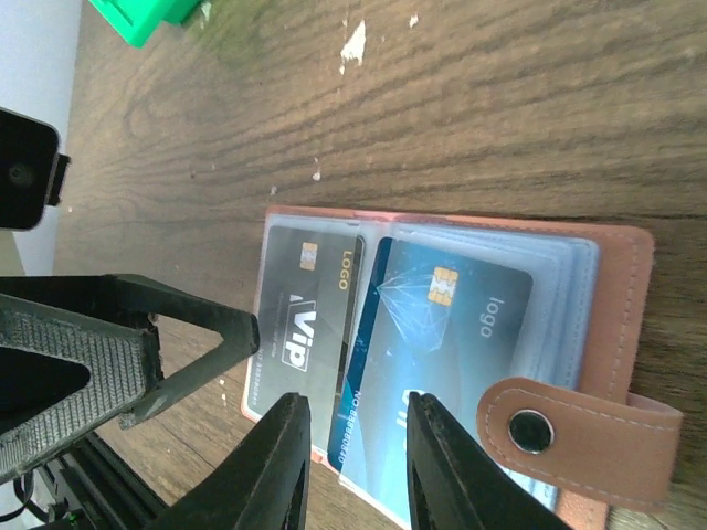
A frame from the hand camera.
Question: Suppose the blue card at (465, 320) gets nudged to the left in the picture; would it end up more centred?
Answer: yes

Question: To push the blue card at (465, 320) toward the dark card at (304, 316), which side of the blue card at (465, 320) does my hand go on, right or left, from the camera's view?
Answer: right

Question: From the camera's own point of view, is the holder at (619, 298) toward its right or left?
Answer: right

